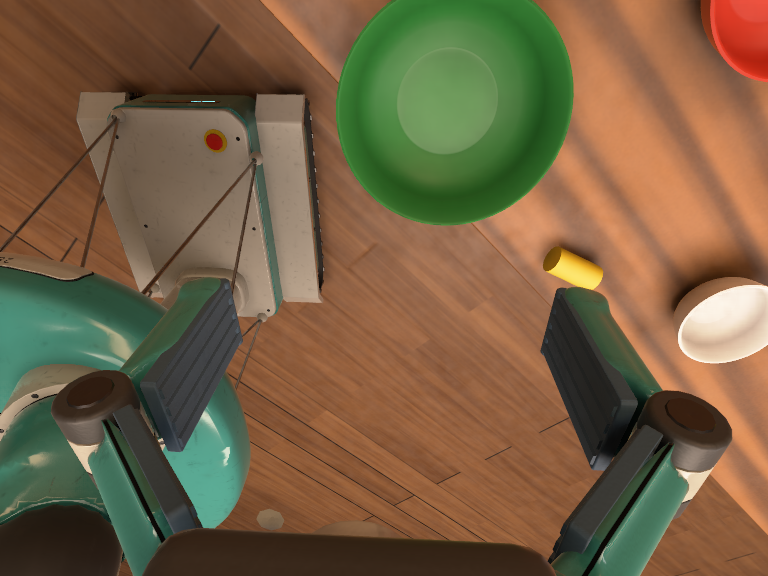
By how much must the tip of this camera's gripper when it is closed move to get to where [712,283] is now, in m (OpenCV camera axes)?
(0.280, -0.012, 0.239)

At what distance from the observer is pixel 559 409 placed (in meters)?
1.60

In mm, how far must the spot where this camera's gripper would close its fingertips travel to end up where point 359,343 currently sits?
1351

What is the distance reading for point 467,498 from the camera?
6.352ft

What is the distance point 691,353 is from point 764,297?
0.245 ft

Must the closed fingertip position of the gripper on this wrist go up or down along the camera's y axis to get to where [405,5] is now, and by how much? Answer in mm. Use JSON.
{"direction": "up", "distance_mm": 174}

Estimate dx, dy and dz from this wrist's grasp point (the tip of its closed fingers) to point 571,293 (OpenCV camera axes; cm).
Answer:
(5.1, -0.6, -1.4)

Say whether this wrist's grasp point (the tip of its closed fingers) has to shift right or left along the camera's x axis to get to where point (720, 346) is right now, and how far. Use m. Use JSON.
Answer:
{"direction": "right", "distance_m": 0.313}

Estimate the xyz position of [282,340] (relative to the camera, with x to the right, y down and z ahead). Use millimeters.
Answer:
(-345, 179, 1484)

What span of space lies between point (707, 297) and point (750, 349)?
8.2 centimetres

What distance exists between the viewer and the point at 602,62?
30.7 centimetres

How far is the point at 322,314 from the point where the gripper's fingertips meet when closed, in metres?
1.29

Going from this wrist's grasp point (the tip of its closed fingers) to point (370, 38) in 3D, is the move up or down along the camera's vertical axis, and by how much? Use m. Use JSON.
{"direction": "up", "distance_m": 0.161}

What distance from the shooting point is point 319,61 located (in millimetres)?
316

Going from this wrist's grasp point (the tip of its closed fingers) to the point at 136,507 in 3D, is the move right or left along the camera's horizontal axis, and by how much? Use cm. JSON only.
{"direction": "left", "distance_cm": 4.5}

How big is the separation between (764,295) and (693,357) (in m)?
0.08

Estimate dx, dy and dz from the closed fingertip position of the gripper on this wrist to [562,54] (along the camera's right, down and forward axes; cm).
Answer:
(10.3, -14.6, 12.1)

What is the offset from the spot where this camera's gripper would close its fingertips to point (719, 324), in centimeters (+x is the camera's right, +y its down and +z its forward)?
(31.6, 2.7, 27.6)

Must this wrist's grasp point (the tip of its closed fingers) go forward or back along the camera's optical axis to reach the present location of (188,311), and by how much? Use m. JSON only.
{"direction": "back", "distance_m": 0.021}

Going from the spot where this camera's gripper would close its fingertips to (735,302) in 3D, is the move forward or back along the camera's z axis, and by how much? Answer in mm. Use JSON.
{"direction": "forward", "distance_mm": 265}
